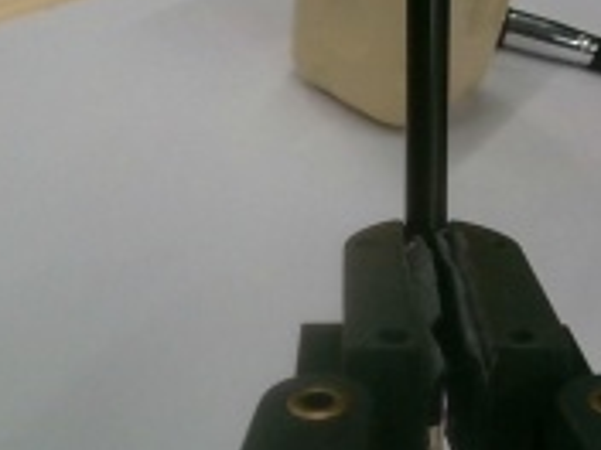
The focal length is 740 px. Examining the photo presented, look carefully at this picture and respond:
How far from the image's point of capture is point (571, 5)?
47.0 cm

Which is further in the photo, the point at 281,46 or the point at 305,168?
the point at 281,46

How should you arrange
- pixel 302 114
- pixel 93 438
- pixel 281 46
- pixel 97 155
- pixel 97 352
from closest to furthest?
pixel 93 438 < pixel 97 352 < pixel 97 155 < pixel 302 114 < pixel 281 46

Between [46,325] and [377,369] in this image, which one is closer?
[377,369]

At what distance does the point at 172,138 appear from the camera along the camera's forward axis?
32.6 cm

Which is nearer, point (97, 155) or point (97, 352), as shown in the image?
point (97, 352)

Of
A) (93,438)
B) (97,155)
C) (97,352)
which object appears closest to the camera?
(93,438)

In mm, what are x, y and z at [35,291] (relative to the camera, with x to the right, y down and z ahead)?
(-89, 23, 258)

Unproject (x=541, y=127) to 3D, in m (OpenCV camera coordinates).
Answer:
(0.121, -0.049, 0.363)

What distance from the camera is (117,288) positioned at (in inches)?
10.30

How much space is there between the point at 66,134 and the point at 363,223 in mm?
131

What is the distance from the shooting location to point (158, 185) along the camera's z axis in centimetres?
30.2

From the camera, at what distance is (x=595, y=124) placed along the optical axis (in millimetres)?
371

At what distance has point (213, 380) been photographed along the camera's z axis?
0.24 m

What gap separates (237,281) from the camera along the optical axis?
10.62 inches

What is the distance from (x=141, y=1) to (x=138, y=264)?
19.5cm

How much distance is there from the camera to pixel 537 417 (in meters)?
0.07

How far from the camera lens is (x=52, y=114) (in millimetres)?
329

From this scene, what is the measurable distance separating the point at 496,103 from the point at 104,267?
0.21 metres

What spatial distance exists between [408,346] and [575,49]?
372 mm

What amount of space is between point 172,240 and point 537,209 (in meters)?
0.15

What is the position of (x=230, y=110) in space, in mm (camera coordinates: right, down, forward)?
(-31, -52, 345)

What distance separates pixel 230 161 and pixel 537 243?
0.438 feet
